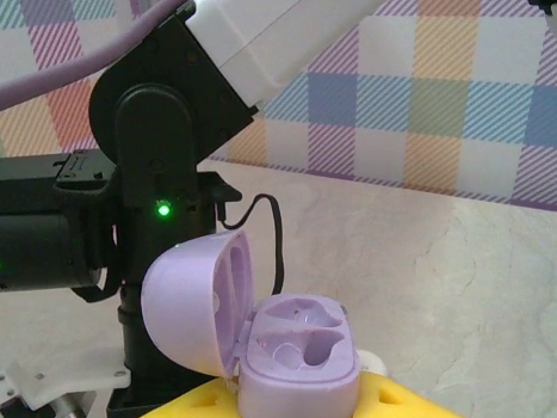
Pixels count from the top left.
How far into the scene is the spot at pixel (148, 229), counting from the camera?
Roughly 0.245 meters
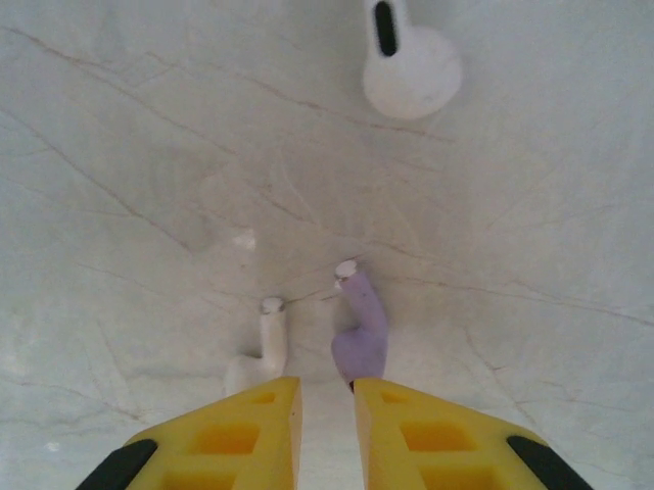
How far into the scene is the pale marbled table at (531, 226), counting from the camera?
Roughly 0.086 meters
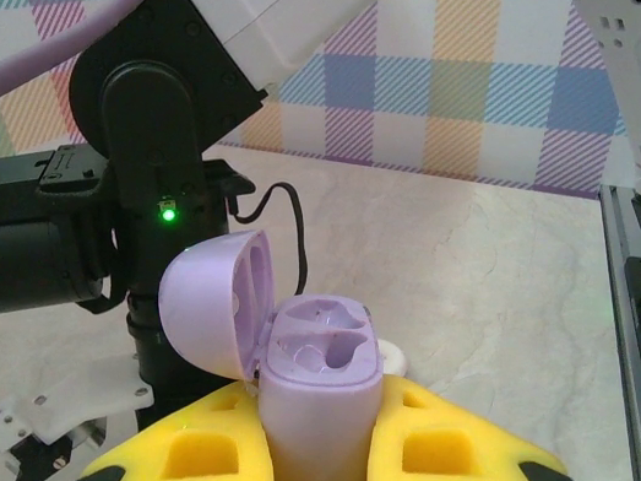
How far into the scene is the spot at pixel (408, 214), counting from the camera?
Roughly 0.636 meters
